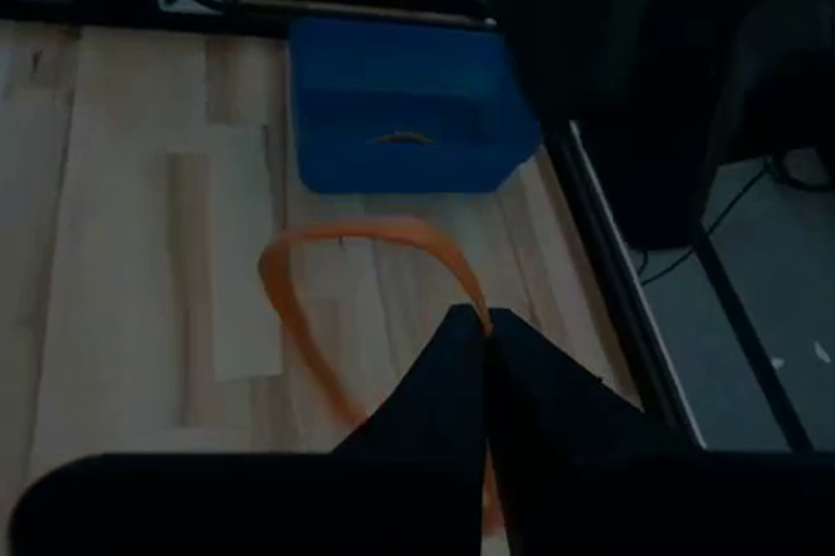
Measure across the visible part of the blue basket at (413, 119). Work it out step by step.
True size: about 13.9 cm
Opposite edges: (415, 26), (415, 191)
Apparent size = 191 - 26 = 165 px
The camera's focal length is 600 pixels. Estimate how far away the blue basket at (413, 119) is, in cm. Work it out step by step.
Distance from the camera = focal length * true size / apparent size = 600 * 13.9 / 165 = 50.5 cm
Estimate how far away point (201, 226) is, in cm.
41.0
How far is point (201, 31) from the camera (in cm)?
50.3
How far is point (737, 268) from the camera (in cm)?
169.6
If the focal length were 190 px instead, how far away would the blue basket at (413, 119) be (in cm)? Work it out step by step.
Distance from the camera = focal length * true size / apparent size = 190 * 13.9 / 165 = 16.0 cm
